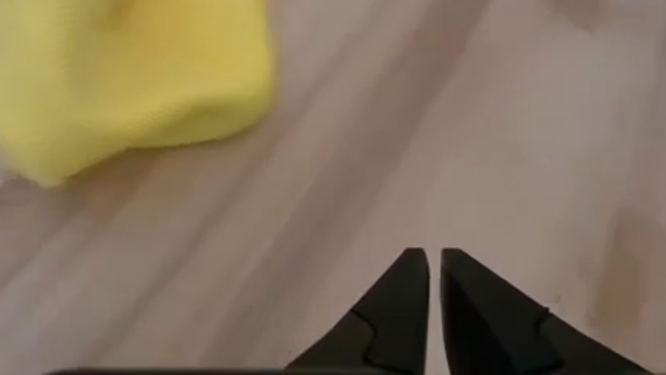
### How far off is the yellow cloth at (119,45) from whoever took this picture?
7.1 inches

### What would it take, sideways and vertically, for the arm to point at the yellow cloth?
4.3 inches left, 1.7 inches up

